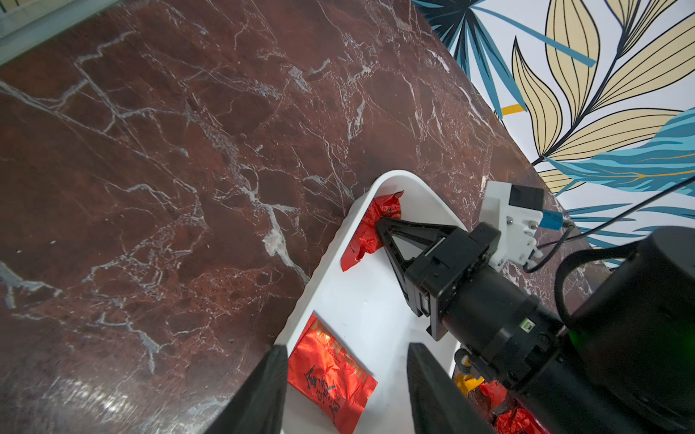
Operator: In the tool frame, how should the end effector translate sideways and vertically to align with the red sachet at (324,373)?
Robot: Go 0.021 m to the left and 0.137 m down.
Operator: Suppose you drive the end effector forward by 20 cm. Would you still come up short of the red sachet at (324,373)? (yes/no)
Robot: no
